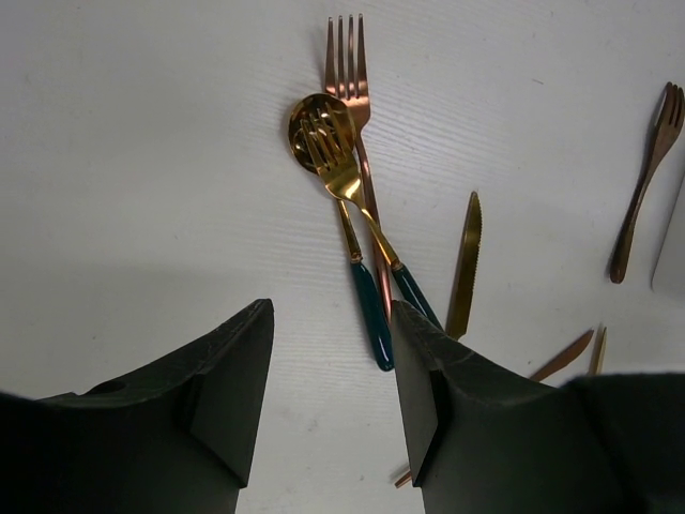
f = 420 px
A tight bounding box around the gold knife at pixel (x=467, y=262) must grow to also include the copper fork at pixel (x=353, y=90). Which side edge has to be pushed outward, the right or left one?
Left
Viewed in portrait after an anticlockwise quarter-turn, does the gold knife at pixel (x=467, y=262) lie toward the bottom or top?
Top
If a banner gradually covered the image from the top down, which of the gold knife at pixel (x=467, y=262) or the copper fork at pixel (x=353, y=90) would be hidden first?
The copper fork
